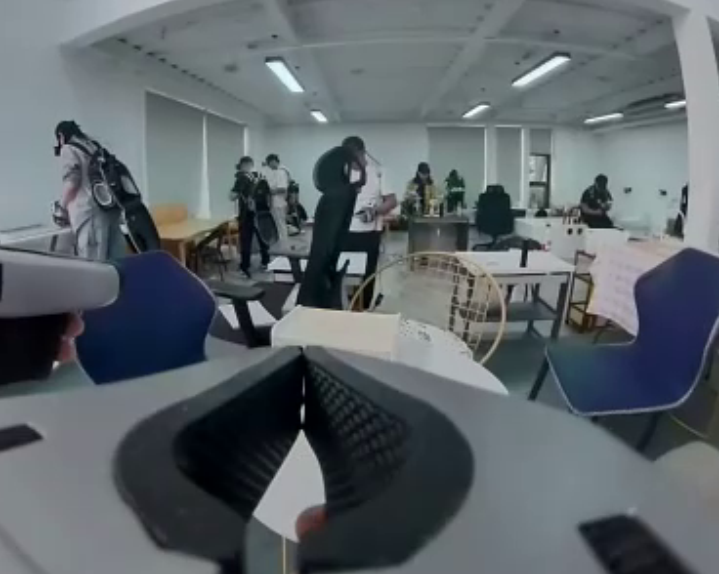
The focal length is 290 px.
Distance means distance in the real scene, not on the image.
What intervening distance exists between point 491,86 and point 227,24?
4171 mm

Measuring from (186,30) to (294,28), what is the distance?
45.84 inches

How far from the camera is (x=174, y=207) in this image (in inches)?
137.49

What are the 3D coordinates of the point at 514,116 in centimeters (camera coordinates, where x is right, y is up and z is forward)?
(284.6, 278.8, 437.5)

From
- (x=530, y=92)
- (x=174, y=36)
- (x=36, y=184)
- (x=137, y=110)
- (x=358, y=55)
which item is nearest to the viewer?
(x=36, y=184)

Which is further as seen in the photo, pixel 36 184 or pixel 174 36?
pixel 174 36

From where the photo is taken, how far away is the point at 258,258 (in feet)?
12.82

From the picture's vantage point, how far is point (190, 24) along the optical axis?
1.77m

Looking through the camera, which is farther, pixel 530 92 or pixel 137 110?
pixel 530 92

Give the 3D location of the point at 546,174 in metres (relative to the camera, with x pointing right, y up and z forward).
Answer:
(3.458, 1.827, 4.758)

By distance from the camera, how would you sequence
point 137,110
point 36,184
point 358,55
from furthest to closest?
point 358,55 → point 137,110 → point 36,184

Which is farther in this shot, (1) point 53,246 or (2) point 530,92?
(2) point 530,92

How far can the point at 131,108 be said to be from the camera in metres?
2.27

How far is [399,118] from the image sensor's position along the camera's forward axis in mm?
4411

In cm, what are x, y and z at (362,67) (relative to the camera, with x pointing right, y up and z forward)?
(13.8, 295.9, 330.3)

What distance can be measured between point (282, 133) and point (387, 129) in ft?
5.92

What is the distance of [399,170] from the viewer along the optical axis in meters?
4.77

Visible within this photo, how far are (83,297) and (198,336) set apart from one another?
35.84 inches

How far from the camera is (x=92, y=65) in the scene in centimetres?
157.0

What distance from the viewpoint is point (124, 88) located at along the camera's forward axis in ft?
6.76

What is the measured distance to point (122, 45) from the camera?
177.8 centimetres

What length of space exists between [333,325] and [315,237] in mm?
386

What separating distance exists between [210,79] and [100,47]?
1948mm
